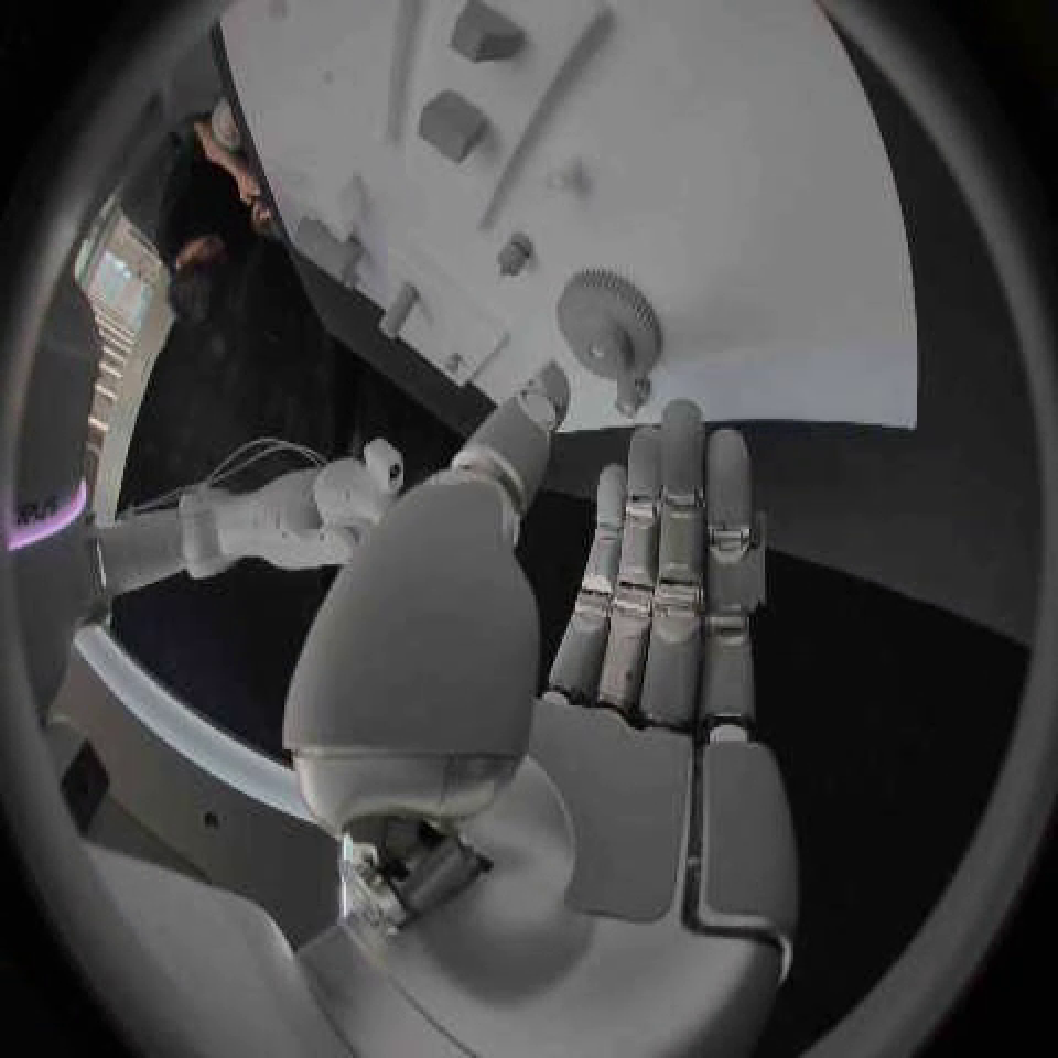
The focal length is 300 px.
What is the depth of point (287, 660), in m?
1.085
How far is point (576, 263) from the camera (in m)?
0.128
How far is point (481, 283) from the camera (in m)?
0.175
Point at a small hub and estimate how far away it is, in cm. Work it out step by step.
Pixel: (611, 325)
Opposite edges: (569, 280), (650, 373)
Size in the image = sqrt((650 - 569)**2 + (373 - 280)**2) = 123 px
Physical size ~ 5.8 cm
Distance from the camera = focal length * physical size / size in the image = 300 * 5.8 / 123 = 14.1 cm
